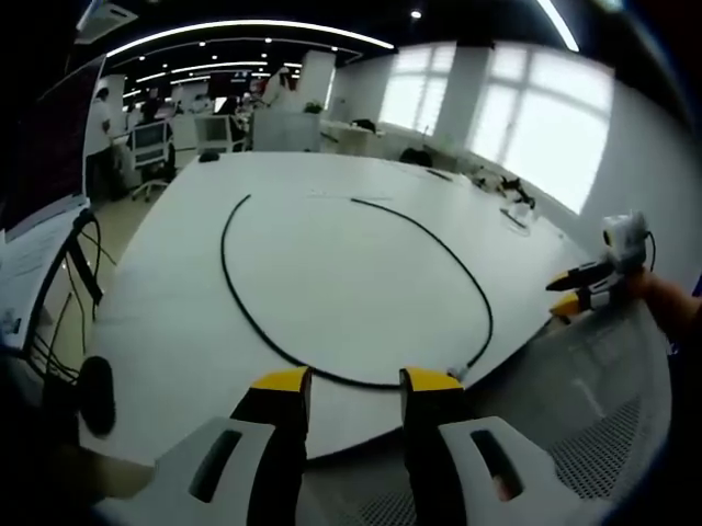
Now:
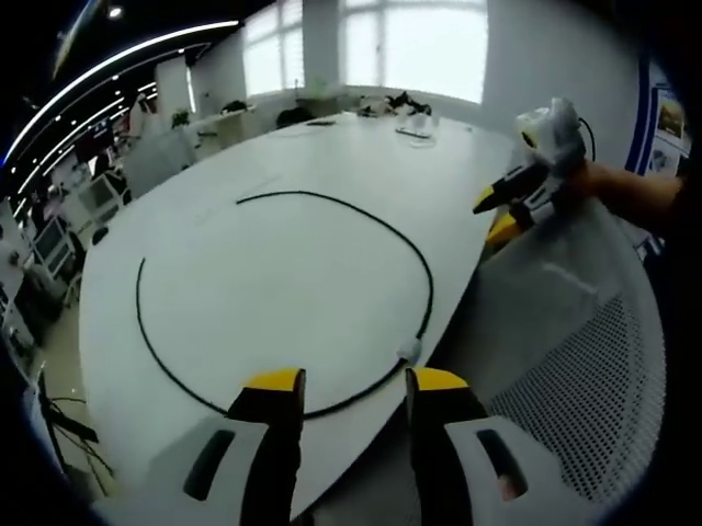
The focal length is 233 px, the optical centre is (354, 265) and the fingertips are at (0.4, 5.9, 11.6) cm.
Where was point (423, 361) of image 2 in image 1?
[465, 385]
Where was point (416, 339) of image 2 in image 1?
[466, 365]
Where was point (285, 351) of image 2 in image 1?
[351, 335]
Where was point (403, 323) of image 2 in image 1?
[457, 352]
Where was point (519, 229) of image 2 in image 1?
[579, 308]
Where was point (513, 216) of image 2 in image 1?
[577, 295]
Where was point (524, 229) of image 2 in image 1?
[583, 309]
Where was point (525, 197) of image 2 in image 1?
[590, 284]
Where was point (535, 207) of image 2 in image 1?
[596, 292]
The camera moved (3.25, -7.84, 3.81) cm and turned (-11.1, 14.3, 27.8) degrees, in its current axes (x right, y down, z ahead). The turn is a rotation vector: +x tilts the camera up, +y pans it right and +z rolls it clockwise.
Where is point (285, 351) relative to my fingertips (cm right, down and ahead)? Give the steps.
In image 1: (351, 335)
Lens distortion: too large to triangulate
Depth by eye ~ 27.4 cm
Right of the camera ~ -8.8 cm
Down from the camera ~ 11.0 cm
Offset = (right, down, depth) - fingertips = (-8.8, 11.0, 27.4) - (0.4, 5.9, 11.6) = (-9.2, 5.1, 15.8) cm
Is that point where the fingertips would close? no
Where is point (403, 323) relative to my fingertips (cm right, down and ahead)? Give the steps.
In image 1: (457, 352)
Lens distortion: noticeable, but triangulation still works here
With the camera's turn undone = (457, 352) rotated by (11.1, -14.3, -27.8) degrees = (408, 262)
Parallax in y = 262 - 323 = -61 px
Pixels from centre = 262 - 265 = -3 px
Depth = (focal length * move down - pixels from centre * move ahead) / parallax = (233 * (-7.84) - (-3) * 3.81) / (-61) = (-1826.72 - (-11.43)) / (-61) = -1815.29 / (-61) = 29.8 cm
Right of the camera ~ 6.5 cm
Down from the camera ~ 7.8 cm
Offset = (right, down, depth) - fingertips = (6.5, 7.8, 29.8) - (0.4, 5.9, 11.6) = (6.1, 1.9, 18.2) cm
Is that point where the fingertips would close? no
